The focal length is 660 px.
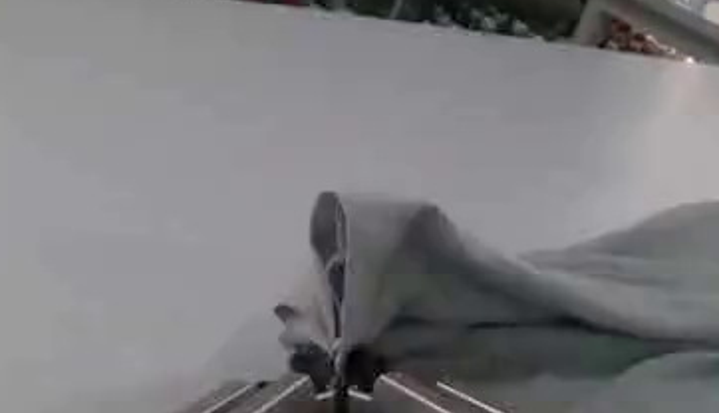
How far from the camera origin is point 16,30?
40.7cm

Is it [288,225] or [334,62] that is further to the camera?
[334,62]

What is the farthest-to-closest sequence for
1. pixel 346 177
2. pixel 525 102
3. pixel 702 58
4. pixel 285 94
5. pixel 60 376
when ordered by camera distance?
pixel 702 58
pixel 525 102
pixel 285 94
pixel 346 177
pixel 60 376

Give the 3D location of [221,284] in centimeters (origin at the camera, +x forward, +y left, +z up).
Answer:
(25.7, 5.5, -3.1)

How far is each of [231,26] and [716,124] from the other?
1.384 ft

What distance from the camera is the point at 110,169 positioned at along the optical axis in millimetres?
303

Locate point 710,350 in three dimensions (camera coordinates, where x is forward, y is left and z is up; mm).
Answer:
(289, -145, -60)

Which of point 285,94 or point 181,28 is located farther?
point 181,28

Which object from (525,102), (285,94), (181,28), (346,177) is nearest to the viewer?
(346,177)

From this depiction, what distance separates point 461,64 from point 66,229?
15.30 inches

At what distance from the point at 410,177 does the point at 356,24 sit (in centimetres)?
25.7

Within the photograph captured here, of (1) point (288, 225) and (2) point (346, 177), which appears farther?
(2) point (346, 177)

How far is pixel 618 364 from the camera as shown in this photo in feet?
0.89

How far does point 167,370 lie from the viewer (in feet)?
0.70

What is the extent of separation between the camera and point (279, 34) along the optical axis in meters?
0.52

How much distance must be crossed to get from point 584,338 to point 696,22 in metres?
1.00

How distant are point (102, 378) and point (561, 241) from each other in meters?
0.24

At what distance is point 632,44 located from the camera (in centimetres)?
169.0

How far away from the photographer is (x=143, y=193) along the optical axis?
29.5 cm

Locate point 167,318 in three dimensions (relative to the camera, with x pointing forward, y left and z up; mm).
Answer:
(233, 70, -41)

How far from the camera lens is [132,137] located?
0.33m

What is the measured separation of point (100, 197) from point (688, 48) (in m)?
1.11

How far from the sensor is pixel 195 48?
45.2cm
